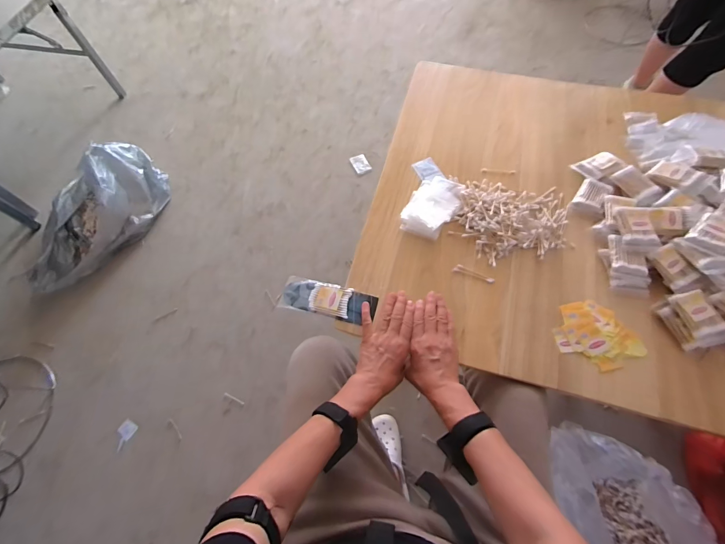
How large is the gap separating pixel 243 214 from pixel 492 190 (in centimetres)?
99.8

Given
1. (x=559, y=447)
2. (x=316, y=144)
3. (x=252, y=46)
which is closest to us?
(x=559, y=447)

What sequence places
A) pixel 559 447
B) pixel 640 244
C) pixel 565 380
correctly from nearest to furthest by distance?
pixel 565 380
pixel 640 244
pixel 559 447

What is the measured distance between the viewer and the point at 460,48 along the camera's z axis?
64.47 inches

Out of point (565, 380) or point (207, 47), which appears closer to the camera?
point (565, 380)

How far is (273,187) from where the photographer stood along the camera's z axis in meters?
1.361

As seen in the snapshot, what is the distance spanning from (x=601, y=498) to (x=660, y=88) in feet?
4.404

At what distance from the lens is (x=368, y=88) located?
1.581 metres

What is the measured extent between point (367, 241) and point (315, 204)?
719 mm

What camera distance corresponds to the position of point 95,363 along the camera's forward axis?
107.5 cm

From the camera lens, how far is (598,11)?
5.639 feet

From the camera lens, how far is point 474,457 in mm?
416

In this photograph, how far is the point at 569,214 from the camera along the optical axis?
0.678 m

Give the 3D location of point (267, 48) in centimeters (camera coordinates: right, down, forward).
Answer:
(-50.5, -118.6, 171.8)

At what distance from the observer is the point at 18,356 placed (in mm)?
1051

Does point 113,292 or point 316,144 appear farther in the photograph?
point 316,144

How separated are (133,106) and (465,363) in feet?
6.075

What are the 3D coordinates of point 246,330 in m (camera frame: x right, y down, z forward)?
(-0.395, 0.199, 1.108)

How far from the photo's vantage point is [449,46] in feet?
5.440

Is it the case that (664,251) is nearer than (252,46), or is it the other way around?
(664,251)

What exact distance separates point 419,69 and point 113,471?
140.6cm

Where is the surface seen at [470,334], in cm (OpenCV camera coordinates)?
(18.8, 11.0, 58.2)

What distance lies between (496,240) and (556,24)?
1.789 m
